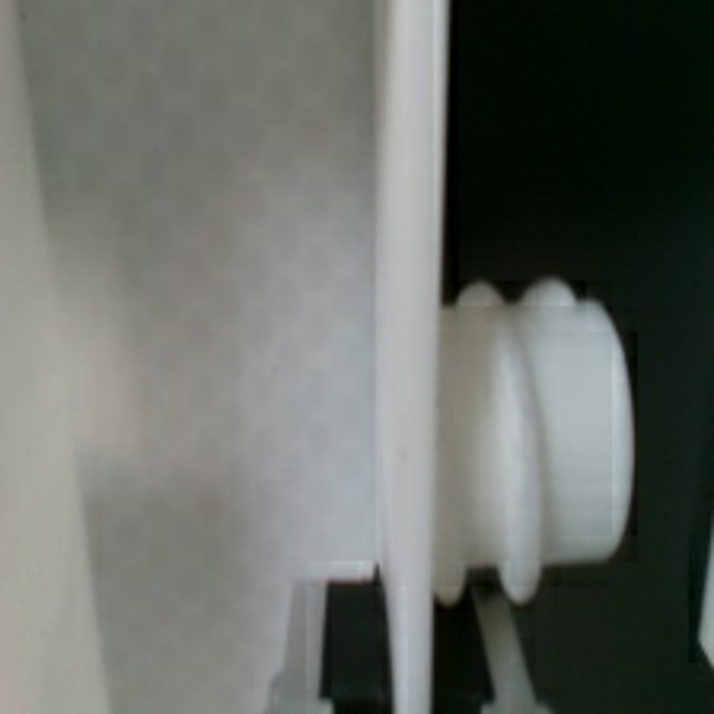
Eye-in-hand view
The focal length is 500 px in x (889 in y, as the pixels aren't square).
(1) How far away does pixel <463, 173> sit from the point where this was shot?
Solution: 0.094 meters.
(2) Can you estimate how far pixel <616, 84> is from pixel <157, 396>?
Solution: 0.099 meters.
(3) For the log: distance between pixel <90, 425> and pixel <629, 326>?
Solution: 0.114 meters.
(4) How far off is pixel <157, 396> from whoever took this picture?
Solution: 0.110 meters.
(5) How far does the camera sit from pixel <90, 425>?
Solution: 0.110 meters.
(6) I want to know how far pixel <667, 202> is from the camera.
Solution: 0.097 meters.
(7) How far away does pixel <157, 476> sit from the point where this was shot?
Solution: 0.113 meters.
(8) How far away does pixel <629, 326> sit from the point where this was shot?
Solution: 0.102 meters.
